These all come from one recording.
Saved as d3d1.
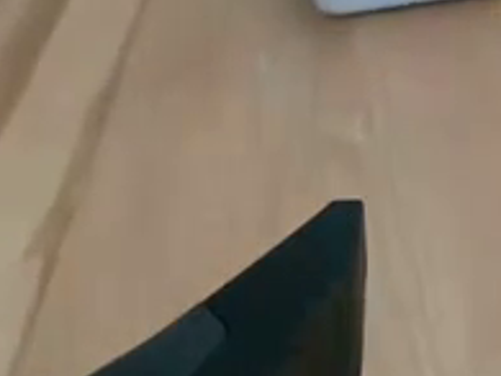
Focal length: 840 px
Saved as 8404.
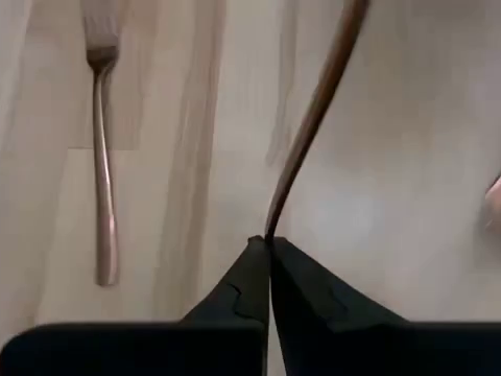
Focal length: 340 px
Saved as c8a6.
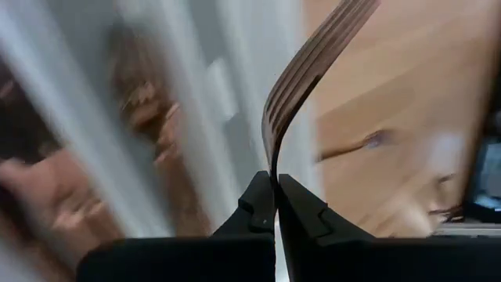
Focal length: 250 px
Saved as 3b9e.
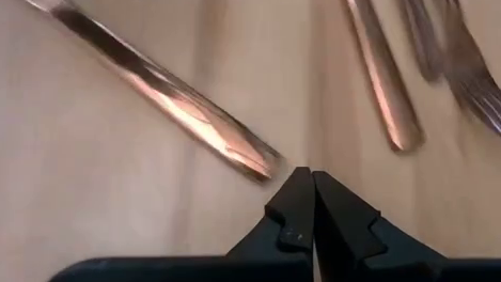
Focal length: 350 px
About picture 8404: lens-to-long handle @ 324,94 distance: 206 millimetres.
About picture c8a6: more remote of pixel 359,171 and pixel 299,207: Pixel 359,171.
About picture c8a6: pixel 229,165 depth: 205 millimetres.
